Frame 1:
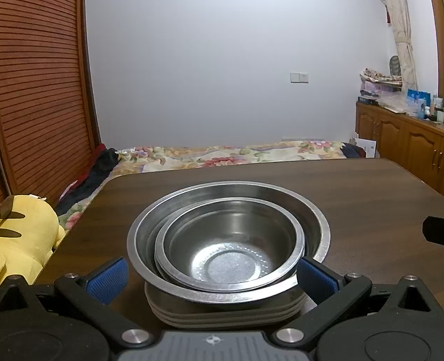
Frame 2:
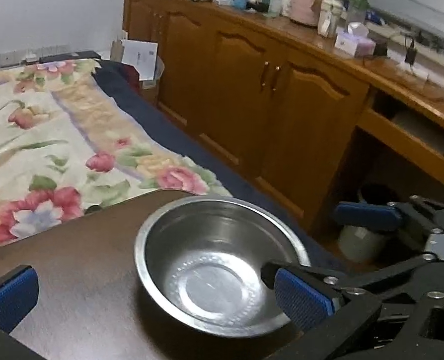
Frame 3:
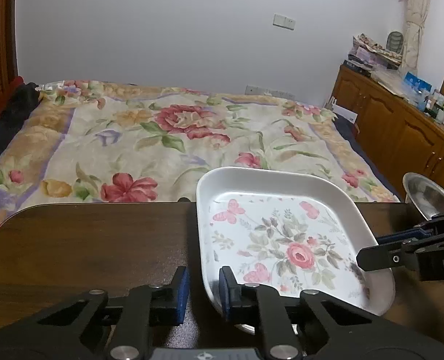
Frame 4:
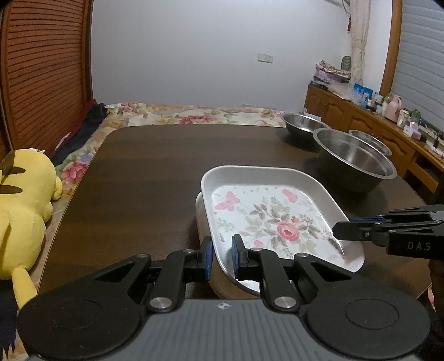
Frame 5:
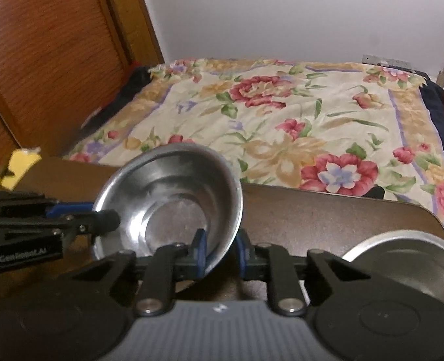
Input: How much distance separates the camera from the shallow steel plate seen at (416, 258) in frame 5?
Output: 111 mm
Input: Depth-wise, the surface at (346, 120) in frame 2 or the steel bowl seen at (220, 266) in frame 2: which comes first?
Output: the steel bowl seen at (220, 266) in frame 2
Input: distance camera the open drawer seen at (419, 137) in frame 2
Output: 1019 mm
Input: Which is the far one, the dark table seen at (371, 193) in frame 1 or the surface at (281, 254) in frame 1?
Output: the dark table seen at (371, 193) in frame 1
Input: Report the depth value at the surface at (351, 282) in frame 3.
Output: 177 mm
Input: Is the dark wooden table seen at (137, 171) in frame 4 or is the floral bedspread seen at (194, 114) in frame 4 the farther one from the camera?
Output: the floral bedspread
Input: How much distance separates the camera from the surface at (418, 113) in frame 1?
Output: 1420 mm
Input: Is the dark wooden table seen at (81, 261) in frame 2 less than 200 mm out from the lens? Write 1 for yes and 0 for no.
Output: 0
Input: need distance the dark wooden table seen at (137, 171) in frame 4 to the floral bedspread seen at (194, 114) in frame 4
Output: 1094 mm
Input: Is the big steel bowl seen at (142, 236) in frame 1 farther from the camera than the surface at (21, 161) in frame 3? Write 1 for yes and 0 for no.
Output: 0
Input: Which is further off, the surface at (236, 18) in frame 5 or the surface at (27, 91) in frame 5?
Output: the surface at (236, 18) in frame 5
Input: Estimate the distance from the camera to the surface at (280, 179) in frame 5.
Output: 590 mm
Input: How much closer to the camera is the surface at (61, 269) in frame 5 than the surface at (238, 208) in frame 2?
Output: 95 mm
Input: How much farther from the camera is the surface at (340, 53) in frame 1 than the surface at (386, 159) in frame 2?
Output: 545 mm
